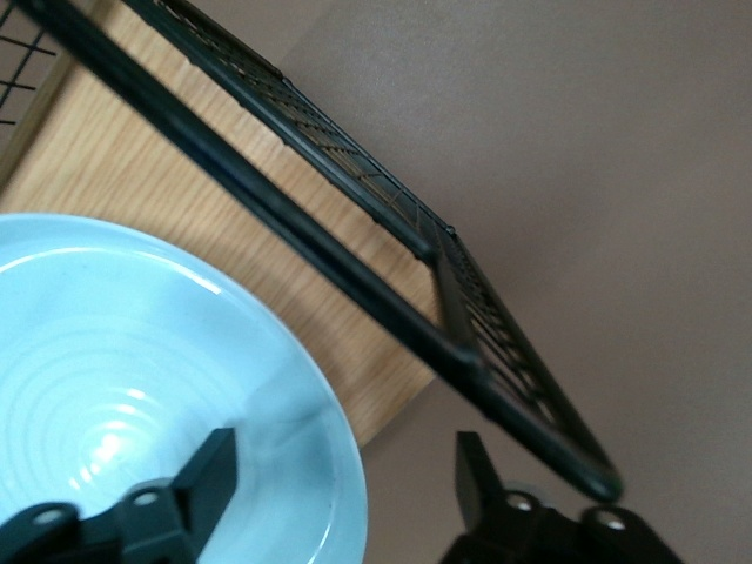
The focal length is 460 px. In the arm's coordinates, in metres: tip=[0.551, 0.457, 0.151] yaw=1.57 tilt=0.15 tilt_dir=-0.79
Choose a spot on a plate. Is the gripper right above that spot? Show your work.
Plate: pixel (136, 351)
Going straight down, the gripper lands at: (349, 449)
Offset right in the picture ≈ -0.069 m
Offset up in the picture ≈ 0.040 m
Picture right, in the arm's axes = (cos(yaw), sin(yaw)) = (cos(1.57), sin(1.57)) = (0.001, 1.000)
Picture up, in the arm's axes = (-sin(yaw), cos(yaw)) = (-1.000, 0.001)
Move = offset right × picture right + offset up × picture up = -0.069 × (0.001, 1.000) + 0.040 × (-1.000, 0.001) = (-0.040, -0.069) m
Goal = tip + move = (0.551, 0.457) + (-0.040, -0.069) = (0.511, 0.388) m
Length of the move = √((-0.040)² + (-0.069)²) = 0.080 m
Lined up (within 0.02 m)? 0.080 ≥ 0.02, so no
